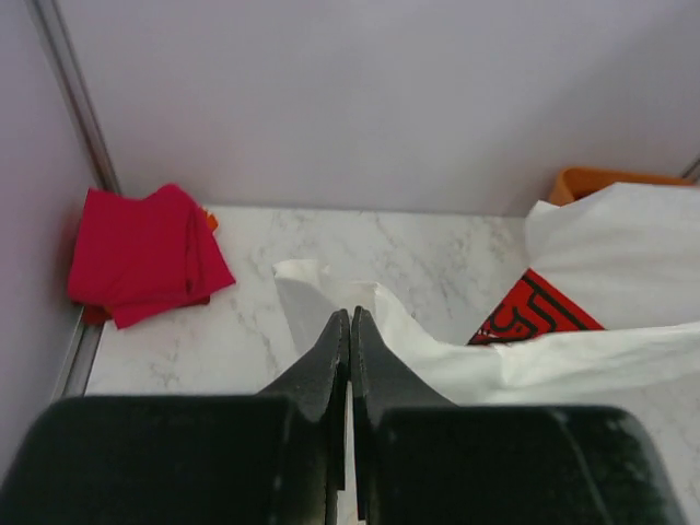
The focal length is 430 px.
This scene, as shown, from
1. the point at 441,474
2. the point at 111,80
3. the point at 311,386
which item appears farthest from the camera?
the point at 111,80

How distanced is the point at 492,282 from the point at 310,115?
47.6cm

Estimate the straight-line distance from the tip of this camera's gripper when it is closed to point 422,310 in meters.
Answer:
0.655

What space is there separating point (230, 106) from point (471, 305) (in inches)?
22.01

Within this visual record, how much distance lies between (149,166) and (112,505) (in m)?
0.862

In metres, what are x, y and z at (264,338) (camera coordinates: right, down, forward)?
(-0.150, 0.122, 0.700)

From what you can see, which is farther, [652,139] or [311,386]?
[652,139]

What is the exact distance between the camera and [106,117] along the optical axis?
70.1 cm

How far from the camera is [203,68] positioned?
25.88 inches

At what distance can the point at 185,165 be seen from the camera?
0.792 m

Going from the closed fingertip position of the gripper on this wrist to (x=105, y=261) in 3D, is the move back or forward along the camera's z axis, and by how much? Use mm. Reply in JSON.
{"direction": "forward", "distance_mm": 462}

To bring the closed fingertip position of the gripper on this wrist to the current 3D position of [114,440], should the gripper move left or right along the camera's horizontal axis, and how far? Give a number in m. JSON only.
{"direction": "left", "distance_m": 0.017}

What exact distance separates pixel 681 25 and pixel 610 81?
4.58 inches

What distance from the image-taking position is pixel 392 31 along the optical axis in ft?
2.115

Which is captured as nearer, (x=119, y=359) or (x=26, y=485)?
(x=26, y=485)

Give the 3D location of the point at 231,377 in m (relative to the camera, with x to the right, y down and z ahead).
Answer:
(-0.190, 0.174, 0.651)

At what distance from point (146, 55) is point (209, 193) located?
27.7 cm

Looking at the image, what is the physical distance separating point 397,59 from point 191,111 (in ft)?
1.143

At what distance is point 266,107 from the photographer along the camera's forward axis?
0.720 m

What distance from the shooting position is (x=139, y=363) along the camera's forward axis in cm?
64.0

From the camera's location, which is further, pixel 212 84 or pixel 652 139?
pixel 652 139

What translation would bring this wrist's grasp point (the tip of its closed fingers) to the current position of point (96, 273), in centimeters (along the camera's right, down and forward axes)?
(-36.6, -0.5, 45.2)

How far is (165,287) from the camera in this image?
2.038 ft

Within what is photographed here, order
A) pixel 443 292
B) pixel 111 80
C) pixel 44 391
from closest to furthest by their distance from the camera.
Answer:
pixel 44 391, pixel 111 80, pixel 443 292

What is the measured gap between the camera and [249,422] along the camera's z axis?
0.033m

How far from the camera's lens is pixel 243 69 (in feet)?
2.183

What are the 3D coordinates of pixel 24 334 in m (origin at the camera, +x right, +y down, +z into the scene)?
(-0.428, 0.090, 0.546)
